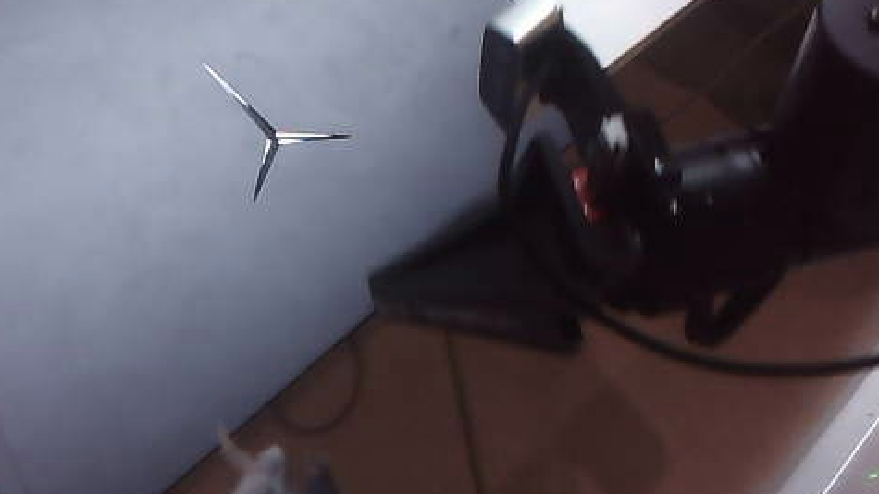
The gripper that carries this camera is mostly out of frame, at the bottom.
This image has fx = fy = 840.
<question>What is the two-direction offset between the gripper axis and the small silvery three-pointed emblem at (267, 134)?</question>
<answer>Left: 0.046 m and down: 0.111 m.</answer>
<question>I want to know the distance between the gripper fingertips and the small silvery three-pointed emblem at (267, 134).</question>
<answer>Around 0.322 m.</answer>
